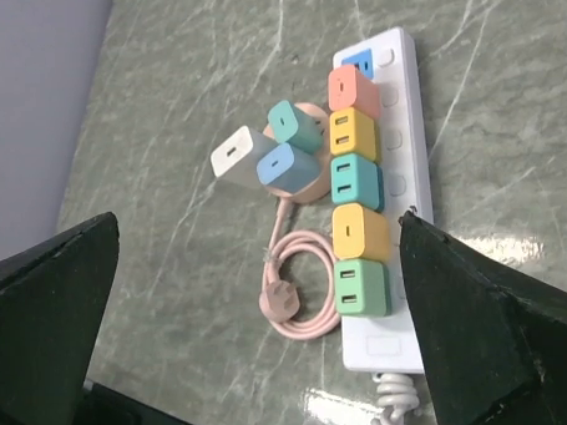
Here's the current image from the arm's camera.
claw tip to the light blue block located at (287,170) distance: 29.3cm
